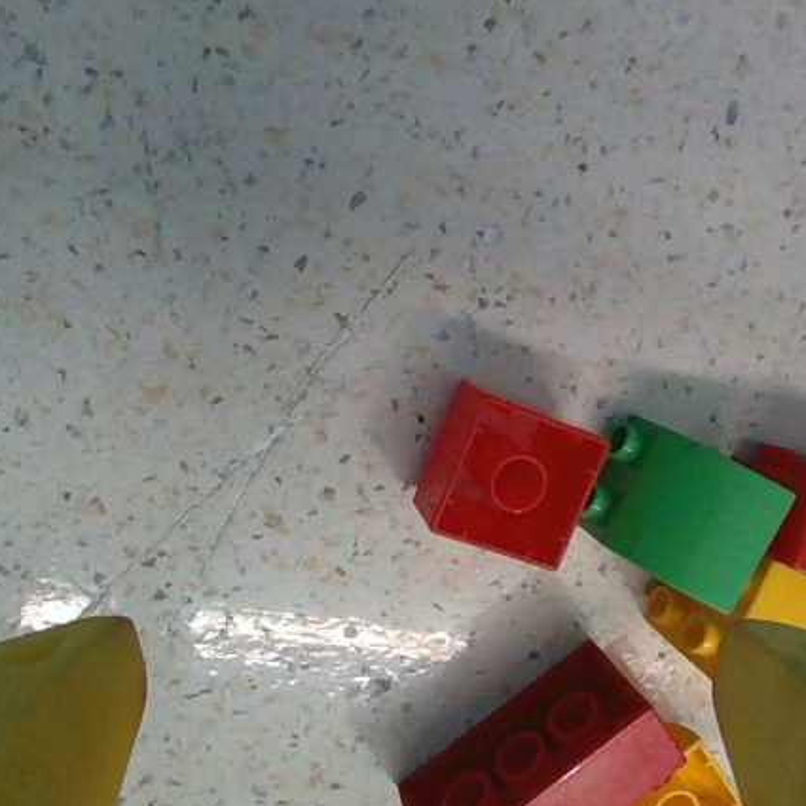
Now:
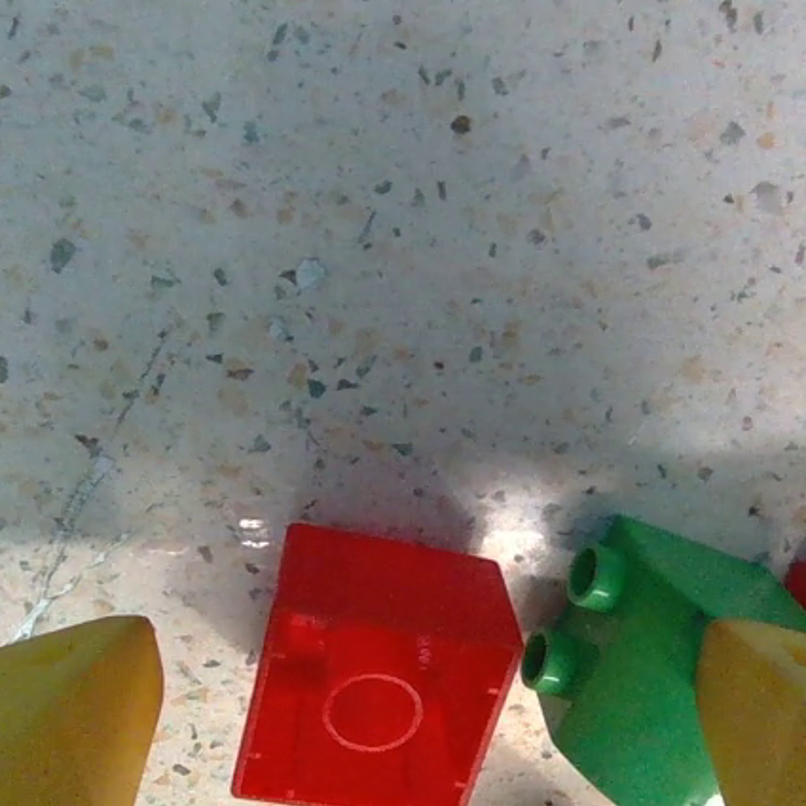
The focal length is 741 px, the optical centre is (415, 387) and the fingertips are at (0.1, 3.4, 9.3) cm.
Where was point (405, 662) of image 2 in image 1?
[541, 452]
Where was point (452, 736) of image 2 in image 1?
[561, 505]
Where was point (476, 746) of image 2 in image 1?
[576, 511]
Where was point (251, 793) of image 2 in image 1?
[445, 530]
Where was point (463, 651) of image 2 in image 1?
[576, 442]
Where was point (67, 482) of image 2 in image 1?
[321, 343]
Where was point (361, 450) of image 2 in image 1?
[500, 347]
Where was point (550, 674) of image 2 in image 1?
[597, 504]
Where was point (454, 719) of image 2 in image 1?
[564, 493]
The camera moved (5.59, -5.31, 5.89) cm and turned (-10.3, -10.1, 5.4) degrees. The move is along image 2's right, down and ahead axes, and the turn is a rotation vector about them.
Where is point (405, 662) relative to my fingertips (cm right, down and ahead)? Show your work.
Match in image 1: (541, 452)
Lens distortion: small
Without the rotation = (541, 452) rotated by (10.3, 10.1, -5.4) degrees = (681, 299)
Parallax in y = 299 - 662 = -363 px
Pixels from centre = 299 - 387 = -88 px
Depth = (focal length * move down - pixels from centre * move ahead) / parallax = (741 * (-5.31) - (-88) * 5.89) / (-363) = (-3934.71 - (-518.32)) / (-363) = -3416.39 / (-363) = 9.4 cm
Right of the camera = (x - centre x) * depth / focal length = (405 - 415) * 9.4 / 741 = -0.1 cm
Down from the camera = (y - centre y) * depth / focal length = (662 - 387) * 9.4 / 741 = 3.5 cm
Offset = (right, down, depth) - fingertips = (-0.1, 3.5, 9.4) - (0.1, 3.4, 9.3) = (-0.2, 0.1, 0.1) cm
If I closed now, would that point be between the fingertips? yes
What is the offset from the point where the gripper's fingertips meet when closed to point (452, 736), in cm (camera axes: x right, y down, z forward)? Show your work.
Match in image 1: (561, 505)
Lens distortion: small
Without the rotation = (561, 505) rotated by (10.3, 10.1, -5.4) degrees = (706, 352)
Parallax in y = 352 - 736 = -384 px
Pixels from centre = 352 - 387 = -35 px
Depth = (focal length * move down - pixels from centre * move ahead) / parallax = (741 * (-5.31) - (-35) * 5.89) / (-384) = (-3934.71 - (-206.15)) / (-384) = -3728.56 / (-384) = 9.7 cm
Right of the camera = (x - centre x) * depth / focal length = (452 - 415) * 9.7 / 741 = 0.5 cm
Down from the camera = (y - centre y) * depth / focal length = (736 - 387) * 9.7 / 741 = 4.6 cm
Offset = (right, down, depth) - fingertips = (0.5, 4.6, 9.7) - (0.1, 3.4, 9.3) = (0.4, 1.2, 0.4) cm
If I closed now, would that point be between the fingertips? maybe
